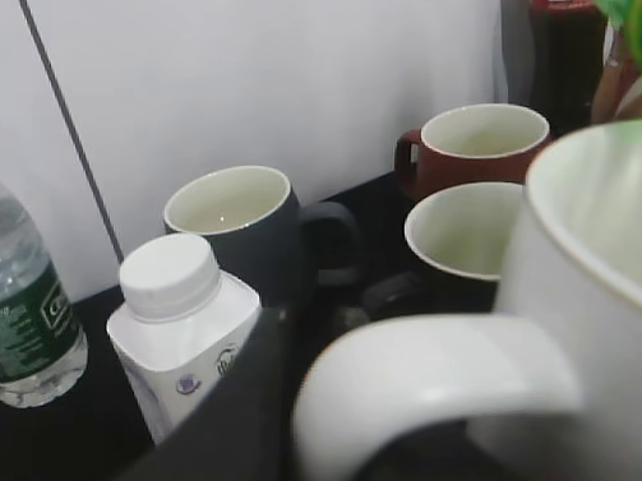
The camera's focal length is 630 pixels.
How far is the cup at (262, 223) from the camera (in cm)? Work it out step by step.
Real span ~ 11.3 cm
Edges: (201, 177), (343, 285)
Span in the image = sqrt((343 - 201)**2 + (285 - 177)**2) = 178 px
Depth = focal length * real span / span in the image = 630 * 11.3 / 178 = 40.0 cm
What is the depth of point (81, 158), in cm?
41.5
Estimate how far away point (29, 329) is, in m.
0.33
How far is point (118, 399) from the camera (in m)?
0.34
